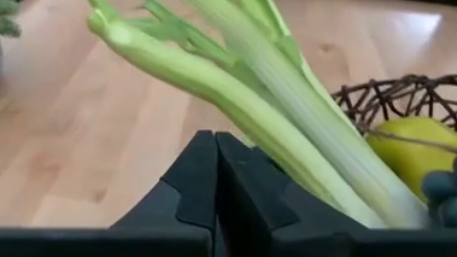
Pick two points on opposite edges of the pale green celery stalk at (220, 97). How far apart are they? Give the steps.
Actual span ≈ 17.1 cm
Opposite edges: (91, 5), (359, 197)
Span in the image = √((359 - 91)² + (197 - 5)²) = 330 px
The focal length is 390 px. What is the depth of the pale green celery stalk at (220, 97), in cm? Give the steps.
Depth = focal length × actual span / span in the image = 390 × 17.1 / 330 = 20.2 cm
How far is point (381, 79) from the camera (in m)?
0.485
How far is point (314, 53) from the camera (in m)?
0.526
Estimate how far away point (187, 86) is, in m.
0.197
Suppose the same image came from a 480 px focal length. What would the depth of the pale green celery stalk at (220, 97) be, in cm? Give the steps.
Depth = focal length × actual span / span in the image = 480 × 17.1 / 330 = 24.9 cm
